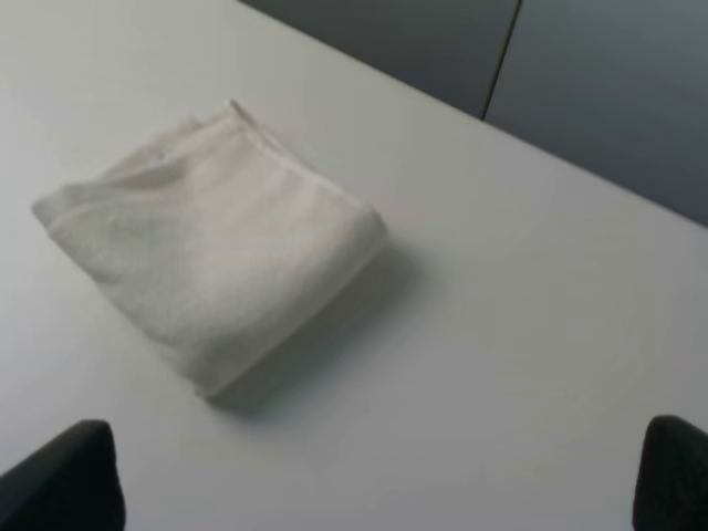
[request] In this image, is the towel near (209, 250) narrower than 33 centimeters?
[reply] yes
